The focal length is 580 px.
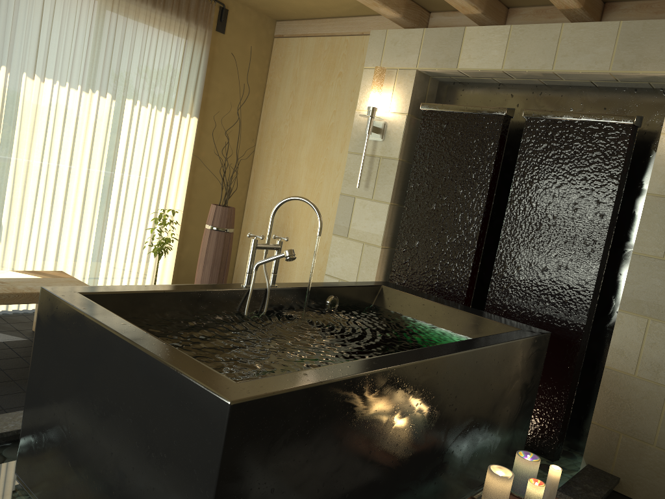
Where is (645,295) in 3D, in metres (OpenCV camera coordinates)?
(1.60, 0.28, 2.94)

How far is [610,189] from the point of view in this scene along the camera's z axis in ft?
10.1

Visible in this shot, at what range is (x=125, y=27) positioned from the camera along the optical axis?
419 centimetres

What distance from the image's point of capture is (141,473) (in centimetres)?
158

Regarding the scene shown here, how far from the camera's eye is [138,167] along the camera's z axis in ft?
14.8

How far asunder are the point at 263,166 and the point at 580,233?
2.99 meters

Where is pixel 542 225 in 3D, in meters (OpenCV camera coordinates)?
(1.21, -0.09, 3.31)

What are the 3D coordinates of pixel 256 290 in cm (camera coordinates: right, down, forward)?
(-36, 23, 270)

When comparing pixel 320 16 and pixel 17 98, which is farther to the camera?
pixel 320 16

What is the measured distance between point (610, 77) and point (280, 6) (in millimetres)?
2770

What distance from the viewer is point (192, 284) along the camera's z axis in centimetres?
252

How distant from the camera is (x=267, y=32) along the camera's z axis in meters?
5.22

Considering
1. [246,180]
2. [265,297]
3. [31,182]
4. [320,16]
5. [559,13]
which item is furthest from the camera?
[246,180]

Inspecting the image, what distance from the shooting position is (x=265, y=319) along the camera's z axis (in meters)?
2.61

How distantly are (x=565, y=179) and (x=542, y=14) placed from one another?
3.87 feet

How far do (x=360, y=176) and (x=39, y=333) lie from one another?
2.47 metres

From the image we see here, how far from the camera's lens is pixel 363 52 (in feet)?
15.1

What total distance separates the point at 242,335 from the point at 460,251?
1.81 metres

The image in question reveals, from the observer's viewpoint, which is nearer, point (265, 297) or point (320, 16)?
point (265, 297)

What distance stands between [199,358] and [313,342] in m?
0.57

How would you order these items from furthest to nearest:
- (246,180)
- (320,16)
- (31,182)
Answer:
(246,180) → (320,16) → (31,182)

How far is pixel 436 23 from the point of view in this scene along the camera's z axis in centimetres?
418

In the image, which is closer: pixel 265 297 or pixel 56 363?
pixel 56 363
